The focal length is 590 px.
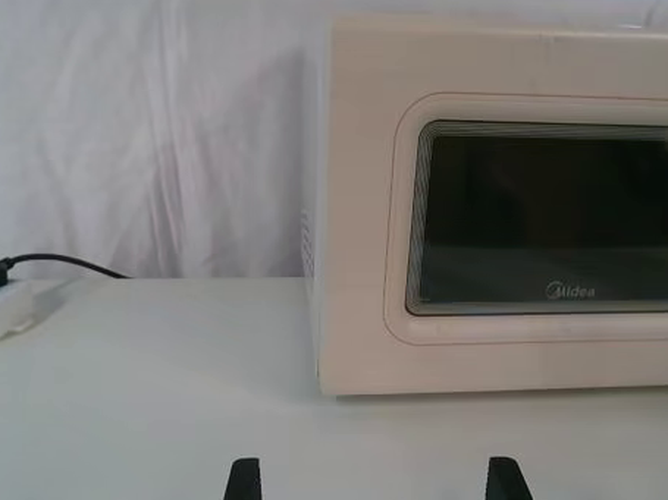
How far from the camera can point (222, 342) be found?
49.6 cm

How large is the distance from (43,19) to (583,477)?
63.7cm

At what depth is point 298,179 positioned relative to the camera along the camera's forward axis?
2.233 feet

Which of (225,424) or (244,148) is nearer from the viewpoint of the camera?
(225,424)

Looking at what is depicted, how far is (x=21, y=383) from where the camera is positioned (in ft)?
1.395

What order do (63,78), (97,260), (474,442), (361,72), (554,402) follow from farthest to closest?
1. (97,260)
2. (63,78)
3. (554,402)
4. (474,442)
5. (361,72)

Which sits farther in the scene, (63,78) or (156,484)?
(63,78)

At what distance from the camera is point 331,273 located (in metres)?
0.366

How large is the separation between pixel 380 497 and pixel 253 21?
49.9 centimetres

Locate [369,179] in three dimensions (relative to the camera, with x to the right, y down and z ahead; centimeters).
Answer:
(2.1, -4.1, 34.6)

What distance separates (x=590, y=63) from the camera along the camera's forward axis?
331 mm

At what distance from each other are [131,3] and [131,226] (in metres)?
0.237

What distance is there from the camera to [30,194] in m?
0.652

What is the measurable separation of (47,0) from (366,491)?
1.861 ft

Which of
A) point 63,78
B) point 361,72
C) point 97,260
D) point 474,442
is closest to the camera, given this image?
point 361,72

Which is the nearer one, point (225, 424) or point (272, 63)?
point (225, 424)

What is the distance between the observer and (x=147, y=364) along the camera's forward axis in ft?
1.502

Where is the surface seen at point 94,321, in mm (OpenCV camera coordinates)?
(-217, 66, 528)

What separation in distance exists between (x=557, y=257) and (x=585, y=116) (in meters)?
0.094

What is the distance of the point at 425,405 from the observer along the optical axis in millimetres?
409

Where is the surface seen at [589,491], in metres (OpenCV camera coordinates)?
(0.148, 0.140, 0.327)

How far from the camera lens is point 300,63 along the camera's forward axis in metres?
0.641

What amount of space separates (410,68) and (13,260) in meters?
0.478
